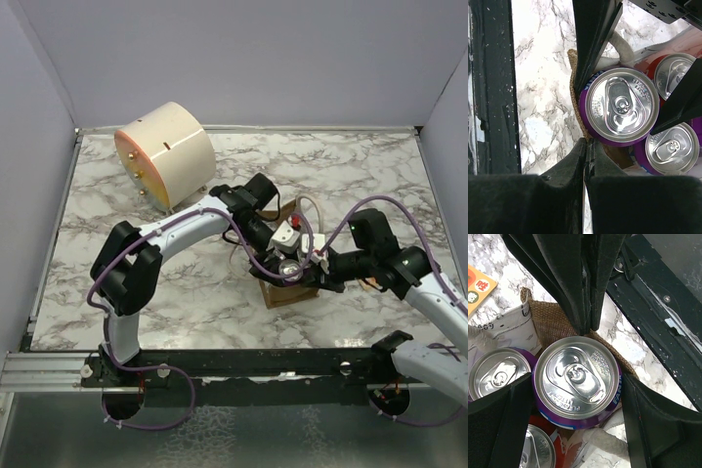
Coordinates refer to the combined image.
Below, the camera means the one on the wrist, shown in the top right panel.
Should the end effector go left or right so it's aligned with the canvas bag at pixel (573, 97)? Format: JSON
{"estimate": "left"}

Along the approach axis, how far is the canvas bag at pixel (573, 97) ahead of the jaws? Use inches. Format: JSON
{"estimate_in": 1.2}

